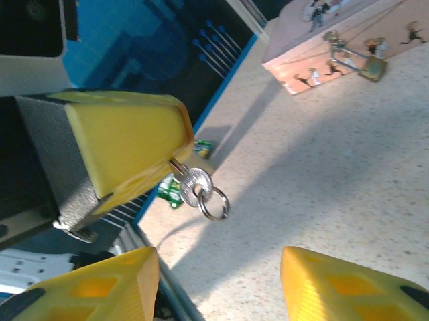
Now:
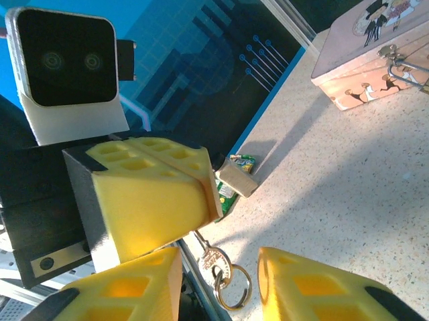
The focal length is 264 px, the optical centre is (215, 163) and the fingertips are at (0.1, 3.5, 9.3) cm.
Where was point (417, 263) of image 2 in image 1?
[355, 230]
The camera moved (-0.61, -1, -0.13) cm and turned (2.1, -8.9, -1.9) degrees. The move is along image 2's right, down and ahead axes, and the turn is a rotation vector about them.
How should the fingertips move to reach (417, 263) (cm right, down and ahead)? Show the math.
In image 1: (355, 230)
Lens distortion: small
Without the rotation = (355, 230) rotated by (-2.1, 8.9, 1.9) degrees = (412, 254)
Parallax in y = 254 - 263 = -9 px, too small to triangulate
Depth: about 24.6 cm
Right of the camera: about 19.1 cm
Down from the camera: about 9.6 cm
From the fingertips = (right, down, depth) - fingertips = (19.1, 9.6, 24.6) - (0.1, 3.5, 9.3) = (19.0, 6.1, 15.3) cm
Between the fingers? no
